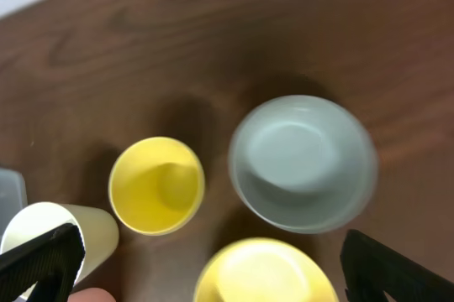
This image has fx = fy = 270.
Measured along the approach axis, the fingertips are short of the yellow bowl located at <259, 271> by 126 mm.
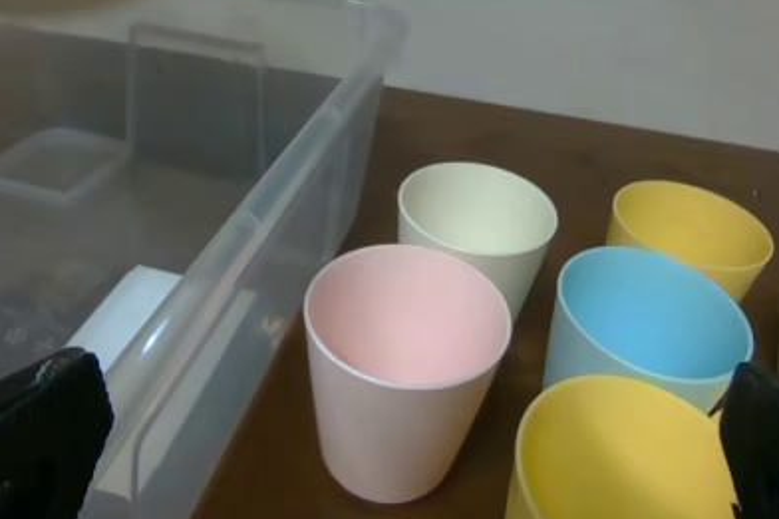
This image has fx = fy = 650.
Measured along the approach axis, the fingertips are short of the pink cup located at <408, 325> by 159 mm.
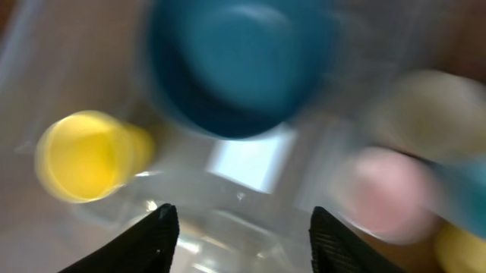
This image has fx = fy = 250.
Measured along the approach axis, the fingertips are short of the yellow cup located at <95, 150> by 137 mm.
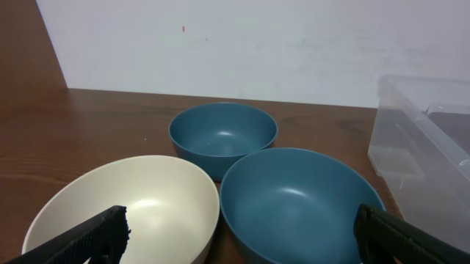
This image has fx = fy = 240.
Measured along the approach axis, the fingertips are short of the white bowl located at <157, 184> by 171 mm.
